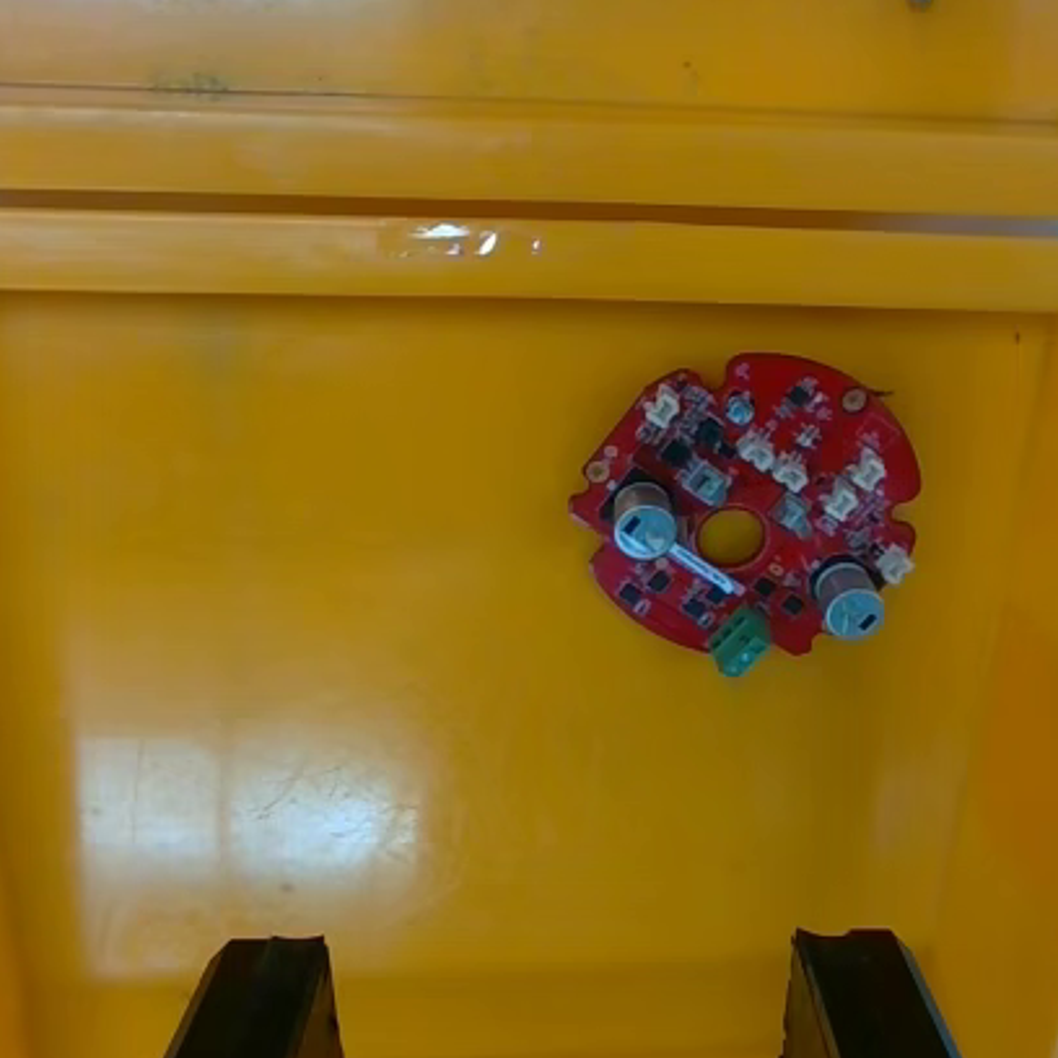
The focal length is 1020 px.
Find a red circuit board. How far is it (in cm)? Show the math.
Position in the image: (838, 434)
Opposite edges: (619, 605), (878, 397)
Apparent size = √((878 - 619)² + (605 - 397)²) = 332 px
Physical size ≈ 9.1 cm
Depth = focal length · physical size / apparent size = 1020 · 9.1 / 332 = 28.0 cm
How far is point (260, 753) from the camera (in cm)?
30.1
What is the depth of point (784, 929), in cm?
34.0
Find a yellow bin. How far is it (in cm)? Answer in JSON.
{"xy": [322, 156], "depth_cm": 19.2}
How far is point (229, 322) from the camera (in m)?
0.26
